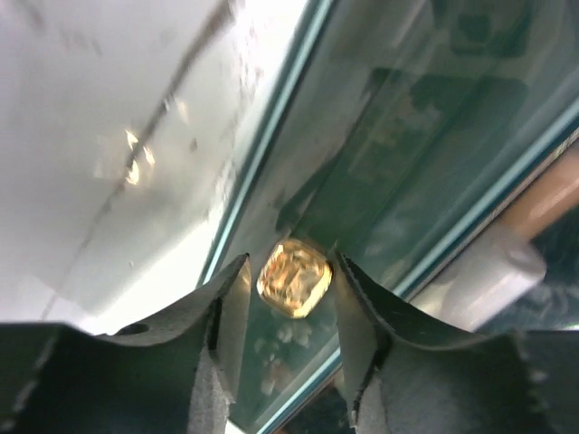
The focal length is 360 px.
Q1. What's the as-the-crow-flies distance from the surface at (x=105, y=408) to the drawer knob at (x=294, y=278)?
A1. 11.3 centimetres

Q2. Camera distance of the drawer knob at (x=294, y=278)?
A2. 15.1 centimetres

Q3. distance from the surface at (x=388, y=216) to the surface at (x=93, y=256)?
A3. 10.2 centimetres

